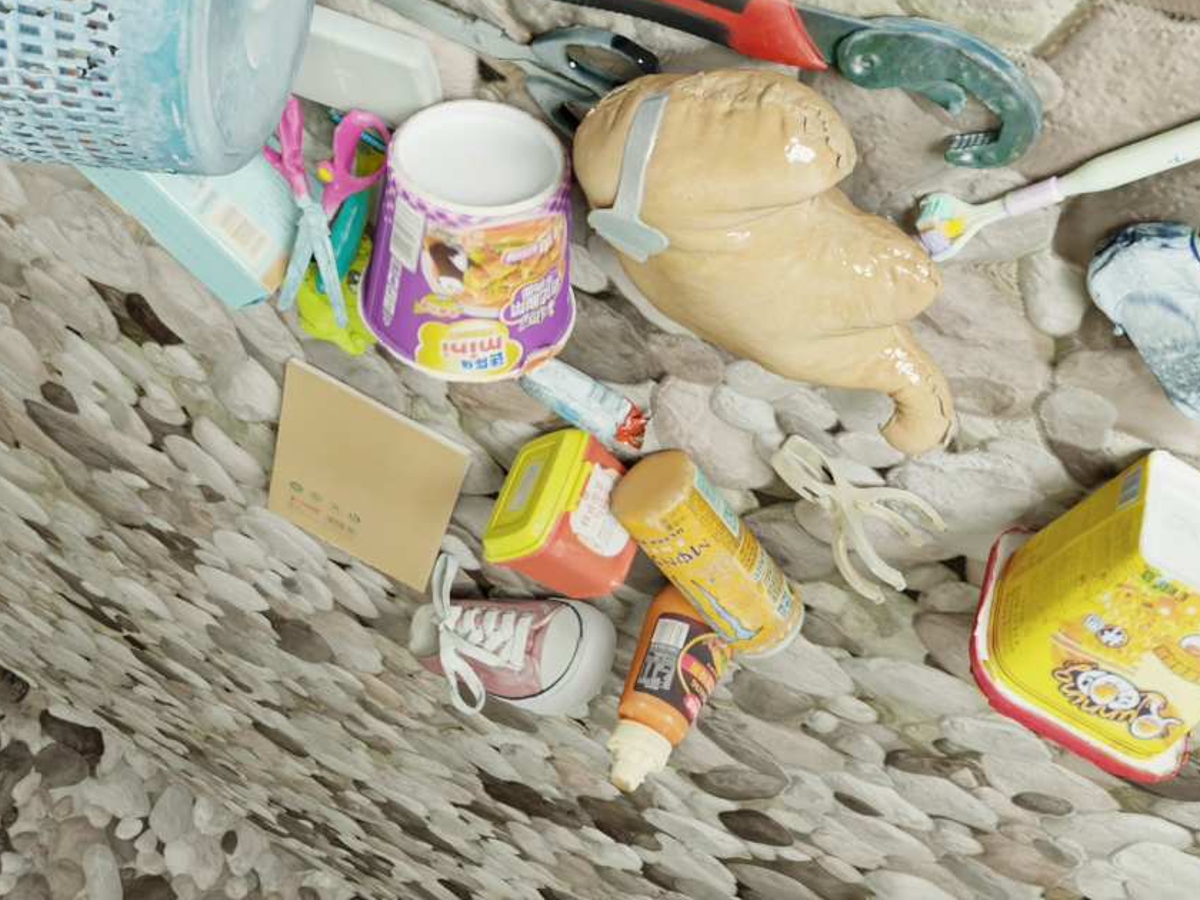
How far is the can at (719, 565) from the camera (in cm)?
81.3
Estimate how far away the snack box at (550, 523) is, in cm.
82.2
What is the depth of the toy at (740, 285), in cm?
57.0
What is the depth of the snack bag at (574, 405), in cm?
77.0
